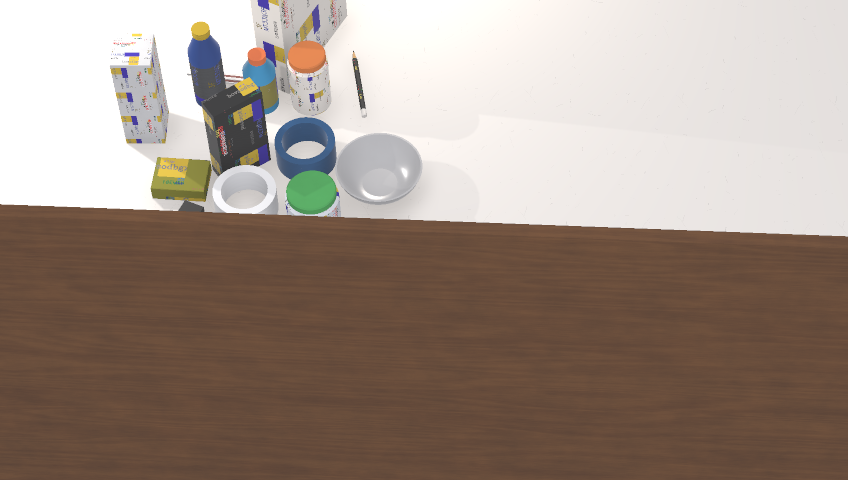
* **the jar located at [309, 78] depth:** 3.50 m.
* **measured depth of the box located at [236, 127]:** 3.41 m.
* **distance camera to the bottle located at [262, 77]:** 3.52 m.
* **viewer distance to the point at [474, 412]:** 3.22 m.
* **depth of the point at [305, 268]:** 2.94 m.
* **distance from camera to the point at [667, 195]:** 3.47 m.
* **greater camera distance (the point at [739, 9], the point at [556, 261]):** The point at [739, 9].
